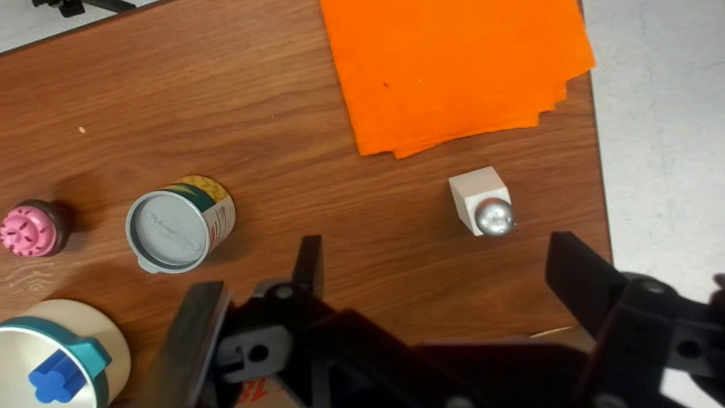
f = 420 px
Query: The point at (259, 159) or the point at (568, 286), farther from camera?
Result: The point at (259, 159).
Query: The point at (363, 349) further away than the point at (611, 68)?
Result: No.
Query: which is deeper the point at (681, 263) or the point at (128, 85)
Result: The point at (681, 263).
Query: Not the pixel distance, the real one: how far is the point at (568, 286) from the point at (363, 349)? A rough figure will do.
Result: 94 millimetres.
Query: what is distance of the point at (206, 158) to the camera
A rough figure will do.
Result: 356 millimetres.
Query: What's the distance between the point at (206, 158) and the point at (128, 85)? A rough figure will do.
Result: 85 millimetres.
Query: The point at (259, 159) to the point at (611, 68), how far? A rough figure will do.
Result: 981 millimetres.
